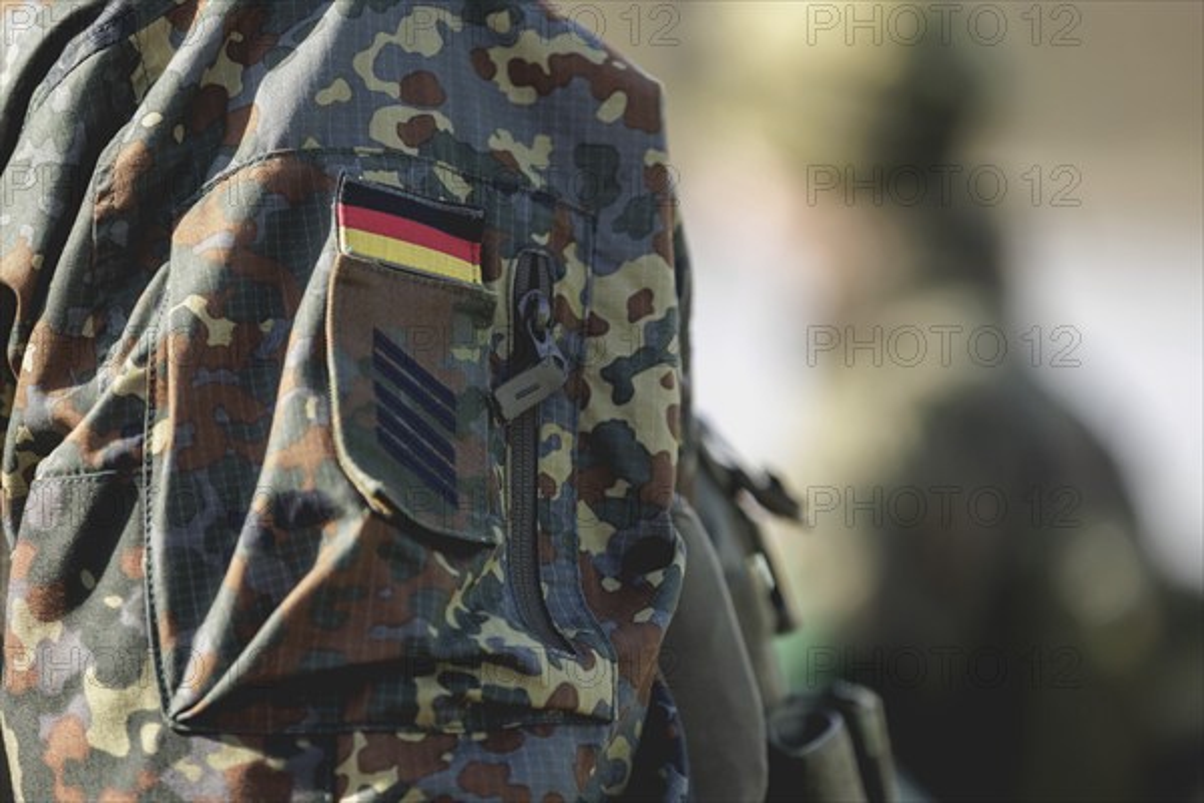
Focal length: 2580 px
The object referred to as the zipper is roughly thirteen centimetres long.
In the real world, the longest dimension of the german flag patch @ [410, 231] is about five centimetres.
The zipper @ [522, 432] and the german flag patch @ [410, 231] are eight centimetres apart.
